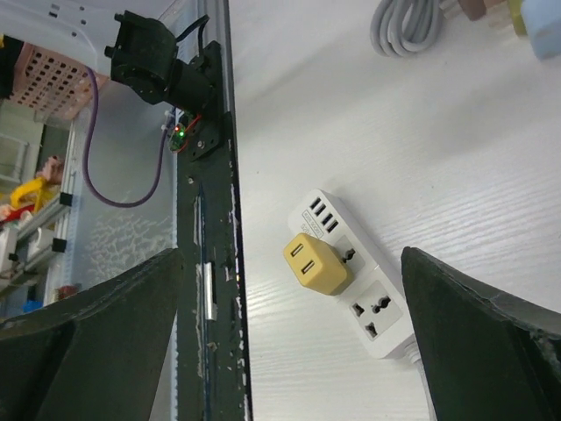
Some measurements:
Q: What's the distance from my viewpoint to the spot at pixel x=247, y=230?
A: The spot at pixel x=247, y=230 sits about 44.8 cm away.
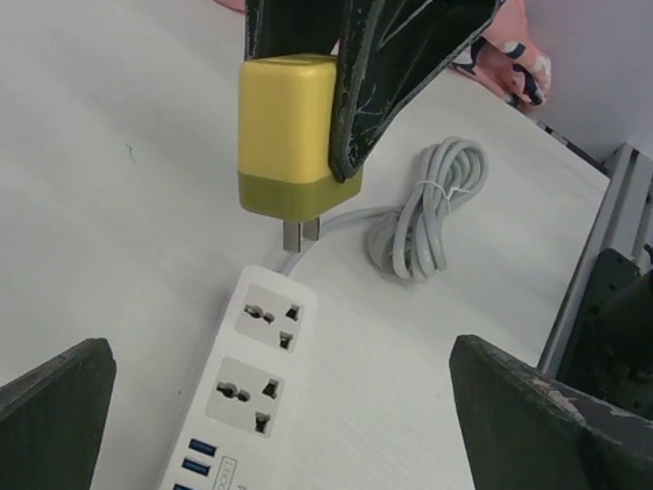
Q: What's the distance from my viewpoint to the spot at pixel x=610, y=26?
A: The spot at pixel x=610, y=26 sits about 63.0 cm away.
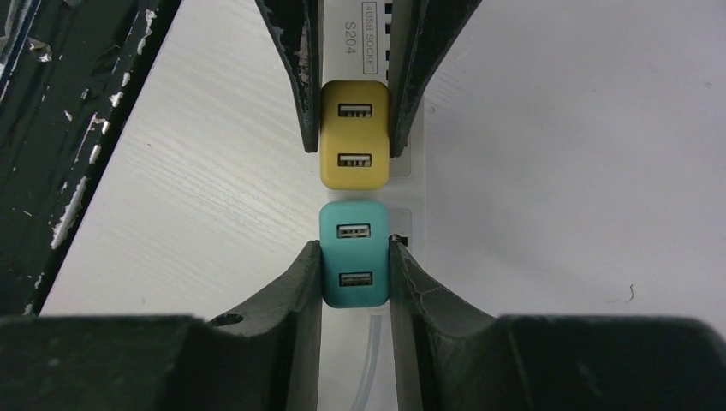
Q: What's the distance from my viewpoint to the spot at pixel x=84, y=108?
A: The spot at pixel x=84, y=108 sits about 20.7 cm away.
